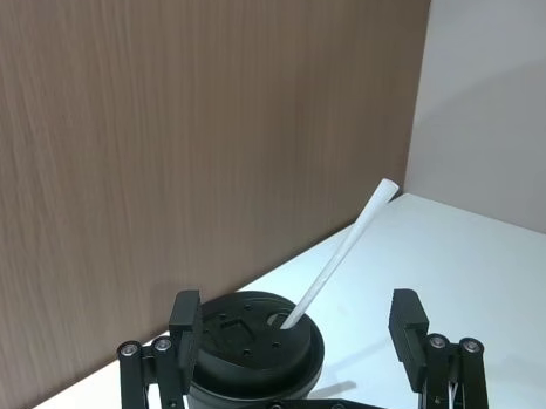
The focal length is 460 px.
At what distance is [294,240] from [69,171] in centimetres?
30.0

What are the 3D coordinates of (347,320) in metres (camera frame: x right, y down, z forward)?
(0.073, 0.113, 0.448)

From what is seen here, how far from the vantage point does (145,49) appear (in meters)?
0.333

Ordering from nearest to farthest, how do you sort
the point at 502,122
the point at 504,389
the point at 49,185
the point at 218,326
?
the point at 218,326 → the point at 49,185 → the point at 504,389 → the point at 502,122

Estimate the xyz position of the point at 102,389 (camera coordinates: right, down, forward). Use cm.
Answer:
(-13.5, 14.7, 36.3)

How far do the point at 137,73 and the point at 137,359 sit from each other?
0.239 meters

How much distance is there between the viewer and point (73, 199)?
324 millimetres

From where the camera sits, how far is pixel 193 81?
37.5 cm

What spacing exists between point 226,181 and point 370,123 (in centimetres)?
26.3

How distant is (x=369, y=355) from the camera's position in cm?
40.3

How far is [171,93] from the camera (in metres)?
0.361

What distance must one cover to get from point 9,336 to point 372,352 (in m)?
0.287

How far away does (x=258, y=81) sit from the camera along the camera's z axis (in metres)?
0.431

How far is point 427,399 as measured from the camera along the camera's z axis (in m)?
0.141

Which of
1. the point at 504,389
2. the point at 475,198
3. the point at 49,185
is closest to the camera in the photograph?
the point at 49,185

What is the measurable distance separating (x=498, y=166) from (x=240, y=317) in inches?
20.58

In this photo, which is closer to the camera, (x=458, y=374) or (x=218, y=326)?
(x=458, y=374)

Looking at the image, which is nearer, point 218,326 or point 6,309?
point 218,326

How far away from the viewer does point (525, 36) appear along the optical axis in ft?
1.904

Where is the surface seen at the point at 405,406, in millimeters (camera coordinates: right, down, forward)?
(103, 156, 351)

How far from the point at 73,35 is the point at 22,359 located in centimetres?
22.7

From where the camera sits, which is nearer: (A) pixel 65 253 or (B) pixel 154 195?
(A) pixel 65 253

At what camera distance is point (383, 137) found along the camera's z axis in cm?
65.6
